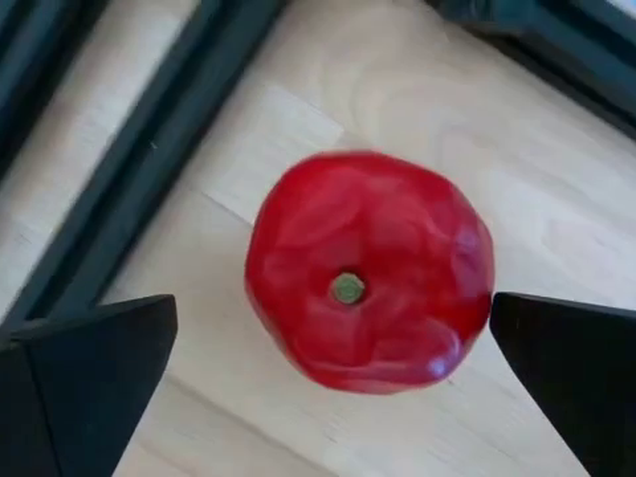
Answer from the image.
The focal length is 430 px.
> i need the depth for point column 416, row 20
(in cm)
15.3 cm
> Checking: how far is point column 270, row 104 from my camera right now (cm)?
15.3 cm
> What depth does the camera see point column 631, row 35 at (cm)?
14.3 cm
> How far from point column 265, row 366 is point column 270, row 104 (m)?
0.096 m
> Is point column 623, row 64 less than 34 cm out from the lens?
yes
